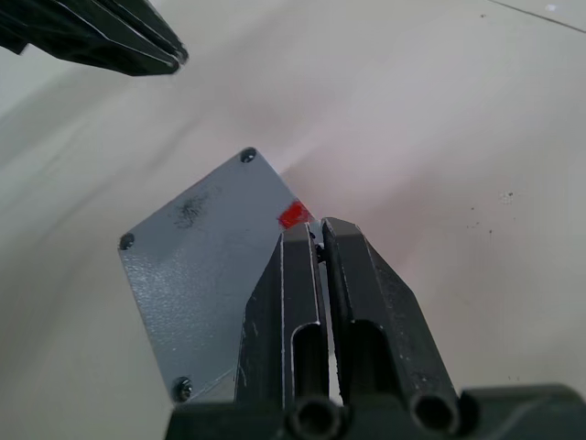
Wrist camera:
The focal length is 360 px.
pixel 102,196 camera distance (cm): 26.4
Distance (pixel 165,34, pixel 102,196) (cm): 18.9
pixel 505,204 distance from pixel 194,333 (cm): 13.9
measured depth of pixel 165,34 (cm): 11.1
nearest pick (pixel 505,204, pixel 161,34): pixel 161,34
